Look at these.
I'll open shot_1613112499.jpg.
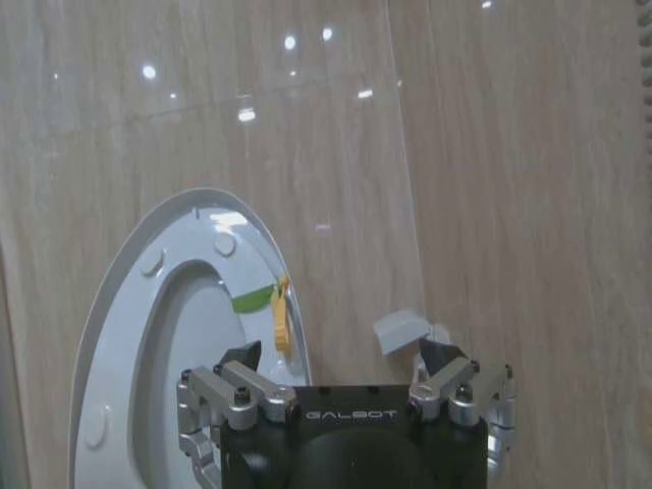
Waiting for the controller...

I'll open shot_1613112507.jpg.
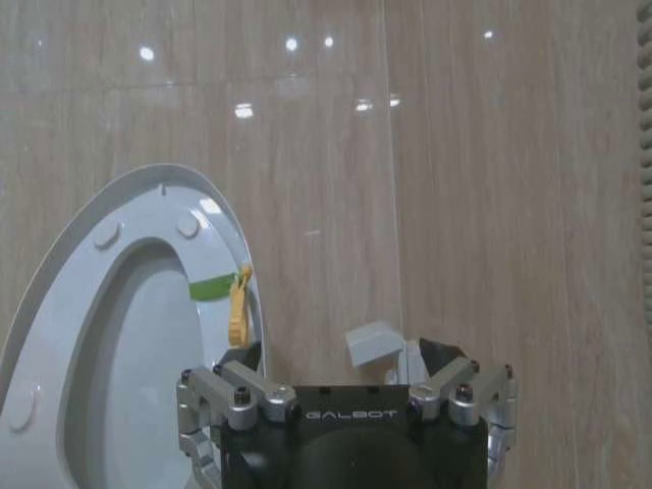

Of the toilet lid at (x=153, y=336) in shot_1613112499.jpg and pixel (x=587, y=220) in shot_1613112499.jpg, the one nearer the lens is pixel (x=587, y=220) in shot_1613112499.jpg.
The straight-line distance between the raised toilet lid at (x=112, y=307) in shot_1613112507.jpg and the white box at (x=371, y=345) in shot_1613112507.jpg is 47.7 cm.
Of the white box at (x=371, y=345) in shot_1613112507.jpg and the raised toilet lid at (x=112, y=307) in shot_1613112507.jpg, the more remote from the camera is the white box.
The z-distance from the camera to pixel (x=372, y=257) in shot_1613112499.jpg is 86.3 cm.
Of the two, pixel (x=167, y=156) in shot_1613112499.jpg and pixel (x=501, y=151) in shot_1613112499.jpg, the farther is pixel (x=167, y=156) in shot_1613112499.jpg.
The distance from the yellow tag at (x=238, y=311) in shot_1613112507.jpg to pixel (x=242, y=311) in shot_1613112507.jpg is 1.0 cm.
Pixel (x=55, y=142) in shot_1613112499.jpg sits 85.6 cm from the camera.
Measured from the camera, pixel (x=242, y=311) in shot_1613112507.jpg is 45.7 cm away.
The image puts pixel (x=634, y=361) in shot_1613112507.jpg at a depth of 27.8 cm.
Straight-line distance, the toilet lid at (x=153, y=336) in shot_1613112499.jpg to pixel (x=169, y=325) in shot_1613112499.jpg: 3.0 cm.
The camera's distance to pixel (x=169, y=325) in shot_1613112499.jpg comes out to 57.6 cm.
